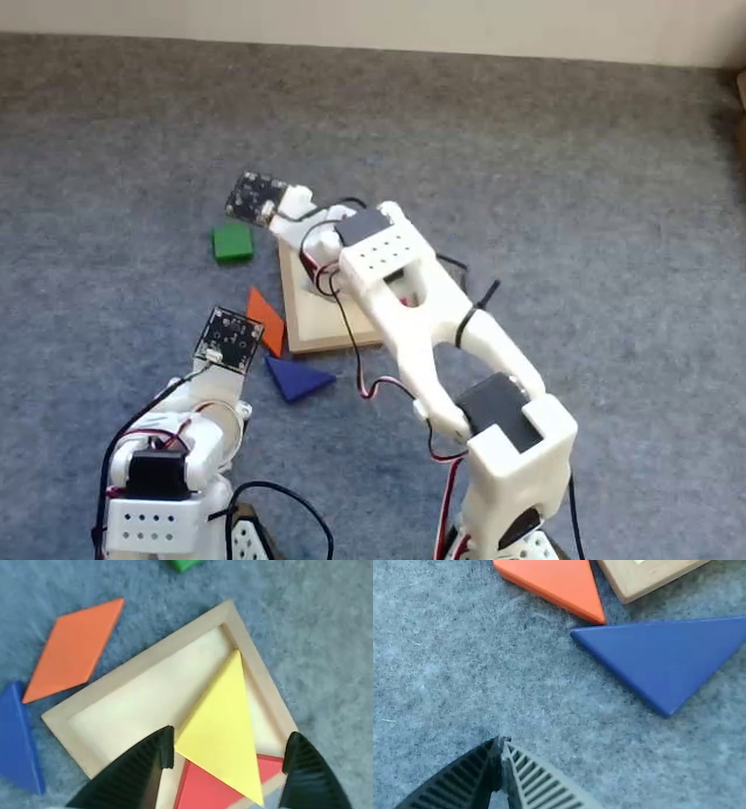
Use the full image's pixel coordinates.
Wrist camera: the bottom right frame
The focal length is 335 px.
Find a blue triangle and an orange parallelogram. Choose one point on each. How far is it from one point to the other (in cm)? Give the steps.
Blue triangle: at (671, 658), depth ≈ 12.0 cm
Orange parallelogram: at (541, 560), depth ≈ 13.0 cm
Offset across the image ≈ 6.0 cm
Depth offset = 13.0 − 12.0 = 1.0 cm
Straight-line distance = √(offset across the image² + depth offset²) = √(6.0² + 1.0²) = 6.1 cm
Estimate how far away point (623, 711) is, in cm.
13.0
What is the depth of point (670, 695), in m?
0.119
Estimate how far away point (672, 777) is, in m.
0.125
